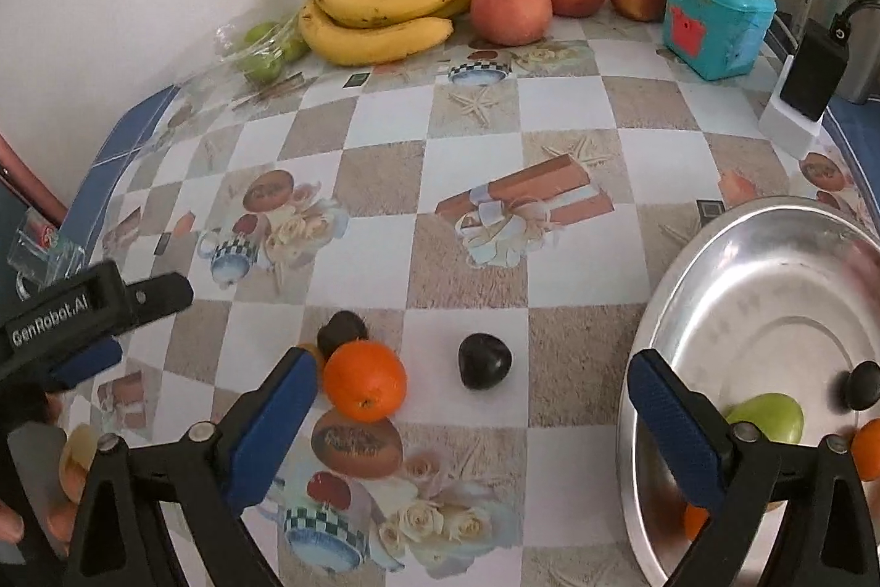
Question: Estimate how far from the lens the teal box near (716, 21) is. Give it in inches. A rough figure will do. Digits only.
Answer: 8

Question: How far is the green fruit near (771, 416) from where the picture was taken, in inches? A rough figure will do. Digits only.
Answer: 4

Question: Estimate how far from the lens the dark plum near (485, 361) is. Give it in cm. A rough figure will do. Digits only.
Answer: 16

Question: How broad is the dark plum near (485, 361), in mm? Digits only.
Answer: 25

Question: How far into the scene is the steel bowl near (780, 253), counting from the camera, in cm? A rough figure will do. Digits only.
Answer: 17

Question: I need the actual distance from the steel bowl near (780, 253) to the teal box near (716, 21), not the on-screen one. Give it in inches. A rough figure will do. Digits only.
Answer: 7

